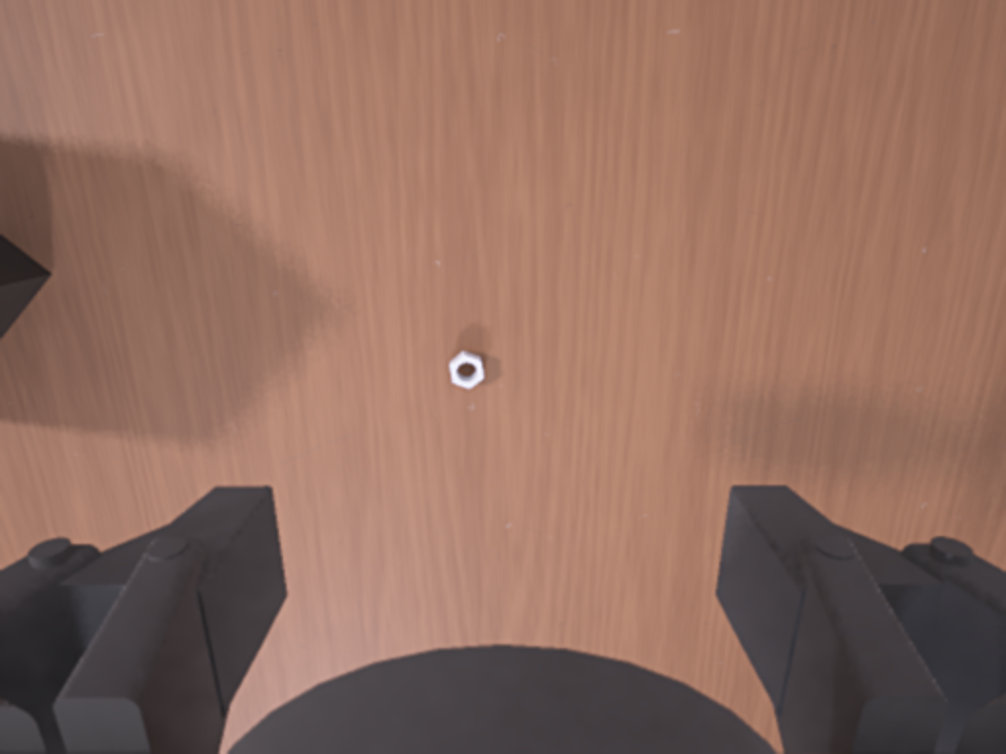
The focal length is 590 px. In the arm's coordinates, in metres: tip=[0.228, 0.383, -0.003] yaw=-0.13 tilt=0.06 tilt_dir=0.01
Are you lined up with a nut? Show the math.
Nut: pixel (466, 379)
Going straight down, the gripper lands at: (484, 369)
Offset right in the image: about -0.006 m
Offset up in the image: about -0.003 m
Image right, in the arm's axes = (cos(yaw), sin(yaw)) = (cos(-0.13), sin(-0.13)) = (0.992, -0.130)
Image up, in the arm's axes = (-sin(yaw), cos(yaw)) = (0.130, 0.992)
Move = offset right * image right + offset up * image up = -0.006 * (0.992, -0.130) + (-0.003) * (0.130, 0.992) = (-0.006, -0.002) m
Target = tip + move = (0.228, 0.383) + (-0.006, -0.002) = (0.222, 0.381) m
Distance to move = sqrt((-0.006)^2 + (-0.002)^2) = 0.006 m
Lined up (within 0.02 m)? 0.006 < 0.02, so yes
